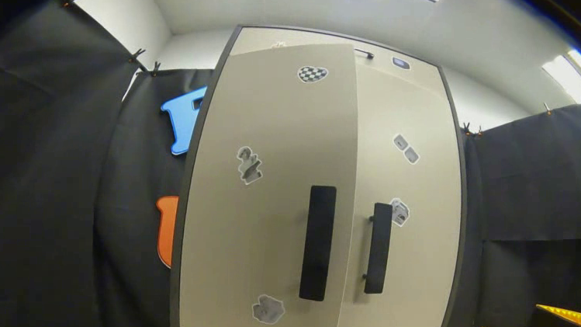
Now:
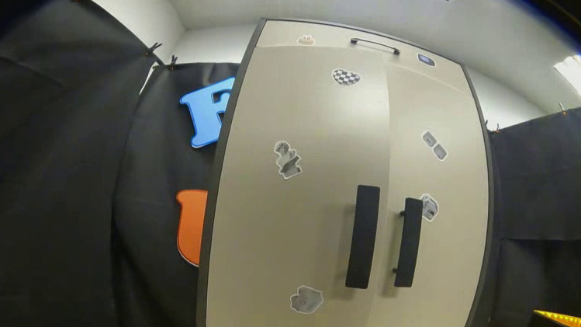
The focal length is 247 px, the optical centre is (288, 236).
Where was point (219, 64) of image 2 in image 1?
[200, 71]
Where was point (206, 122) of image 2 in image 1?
[186, 129]
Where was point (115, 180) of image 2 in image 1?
[97, 186]
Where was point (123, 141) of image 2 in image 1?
[106, 148]
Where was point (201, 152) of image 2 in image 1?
[179, 159]
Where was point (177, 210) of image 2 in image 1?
[157, 217]
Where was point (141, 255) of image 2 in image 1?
[122, 261]
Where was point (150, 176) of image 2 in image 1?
[131, 183]
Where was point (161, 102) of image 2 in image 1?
[143, 109]
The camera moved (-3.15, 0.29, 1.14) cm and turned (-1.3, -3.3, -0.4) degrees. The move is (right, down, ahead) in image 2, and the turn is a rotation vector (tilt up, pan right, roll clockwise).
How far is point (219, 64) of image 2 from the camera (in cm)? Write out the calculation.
In image 1: (200, 71)
Lens distortion: too large to triangulate
Depth by eye ≈ 78.8 cm
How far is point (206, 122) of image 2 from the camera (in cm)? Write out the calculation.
In image 1: (186, 129)
Lens distortion: too large to triangulate
Depth by eye ≈ 82.0 cm
